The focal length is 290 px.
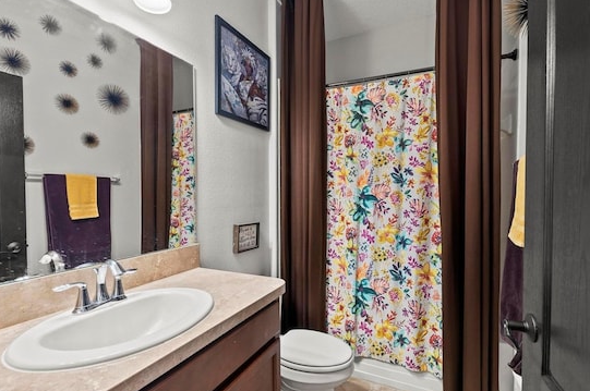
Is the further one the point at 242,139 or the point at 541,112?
the point at 242,139

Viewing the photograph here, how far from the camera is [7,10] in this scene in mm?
810

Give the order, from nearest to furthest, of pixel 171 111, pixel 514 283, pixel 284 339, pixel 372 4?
pixel 514 283 < pixel 171 111 < pixel 284 339 < pixel 372 4

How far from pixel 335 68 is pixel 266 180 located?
3.90 ft

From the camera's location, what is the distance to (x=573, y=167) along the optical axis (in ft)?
1.45

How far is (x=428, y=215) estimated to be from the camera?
167 cm

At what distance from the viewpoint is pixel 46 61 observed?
89 cm

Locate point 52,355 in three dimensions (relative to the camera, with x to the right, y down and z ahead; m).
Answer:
(-0.49, 0.32, 0.63)

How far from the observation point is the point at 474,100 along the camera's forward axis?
1.35 metres

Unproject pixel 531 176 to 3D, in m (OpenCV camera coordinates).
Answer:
(0.51, -0.04, 0.59)

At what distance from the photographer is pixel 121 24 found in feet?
3.53

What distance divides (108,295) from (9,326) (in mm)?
214

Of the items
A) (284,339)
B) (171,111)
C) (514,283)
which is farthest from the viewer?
(284,339)

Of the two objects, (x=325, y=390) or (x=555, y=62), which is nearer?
(x=555, y=62)

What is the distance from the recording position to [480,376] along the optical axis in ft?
4.61

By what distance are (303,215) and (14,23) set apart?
4.72 ft

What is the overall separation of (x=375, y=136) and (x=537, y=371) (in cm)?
141

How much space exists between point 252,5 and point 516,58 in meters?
1.50

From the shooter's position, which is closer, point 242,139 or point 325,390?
point 325,390

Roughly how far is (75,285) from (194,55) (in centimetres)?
106

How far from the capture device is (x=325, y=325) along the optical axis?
187cm

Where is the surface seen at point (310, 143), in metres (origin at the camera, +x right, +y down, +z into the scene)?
(0.10, -0.33, 1.78)

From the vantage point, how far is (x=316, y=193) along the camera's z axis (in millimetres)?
1791
